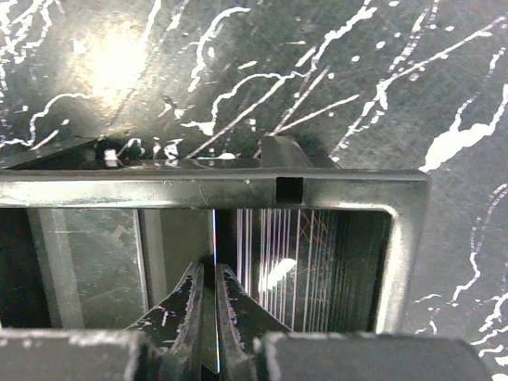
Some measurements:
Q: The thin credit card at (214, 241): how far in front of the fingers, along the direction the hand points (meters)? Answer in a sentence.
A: The along-axis distance from the fingertips to the thin credit card at (214, 241) works out to 0.026 m.
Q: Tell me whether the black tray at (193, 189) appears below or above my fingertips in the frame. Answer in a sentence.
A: The black tray at (193, 189) appears above the fingertips in the frame.
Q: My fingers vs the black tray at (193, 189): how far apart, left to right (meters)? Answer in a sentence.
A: The lateral shift required before the jaws line up with the black tray at (193, 189) is 0.004 m left.
